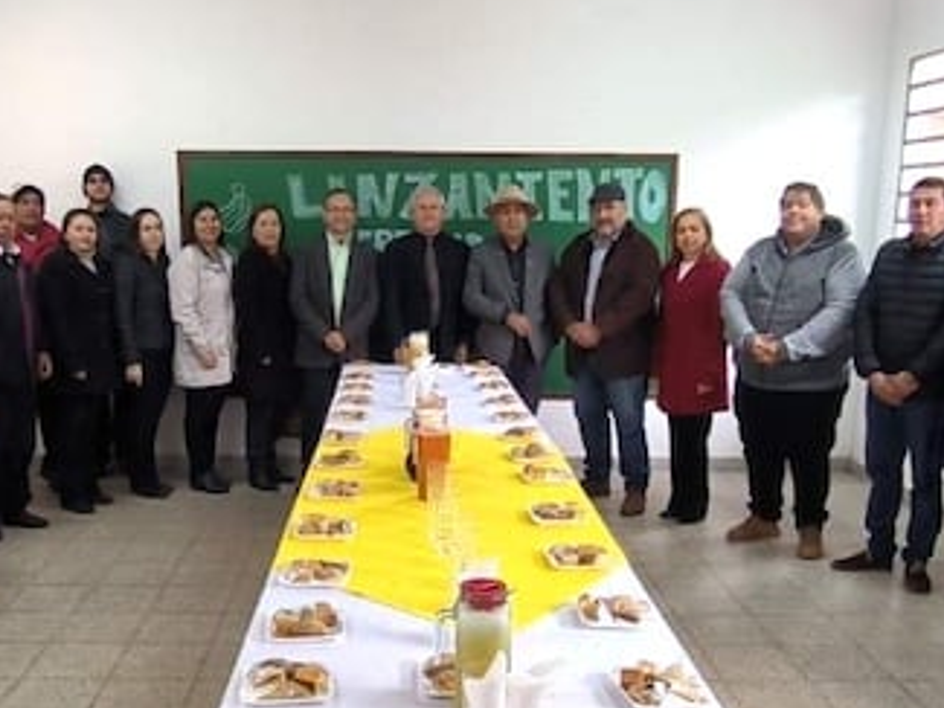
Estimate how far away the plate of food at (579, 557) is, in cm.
201.8
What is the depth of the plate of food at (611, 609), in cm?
175.3
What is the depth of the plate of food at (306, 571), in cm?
193.7
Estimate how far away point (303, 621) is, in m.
1.692
